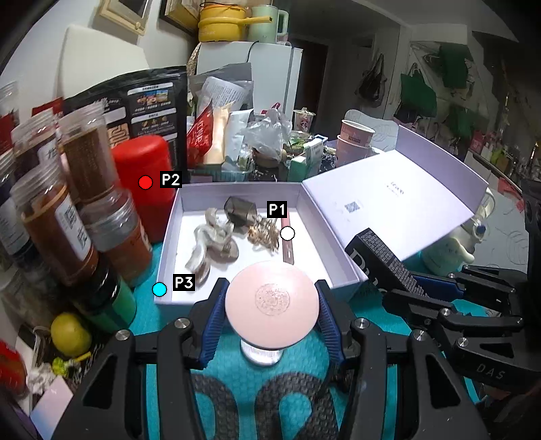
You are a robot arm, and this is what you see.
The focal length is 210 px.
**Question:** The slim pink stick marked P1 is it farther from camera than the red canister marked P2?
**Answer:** Yes.

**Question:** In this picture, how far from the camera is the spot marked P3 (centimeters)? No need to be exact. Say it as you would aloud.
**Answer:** Eighteen centimetres.

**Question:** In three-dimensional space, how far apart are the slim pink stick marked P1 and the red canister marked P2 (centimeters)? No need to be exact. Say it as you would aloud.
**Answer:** Twenty-three centimetres.

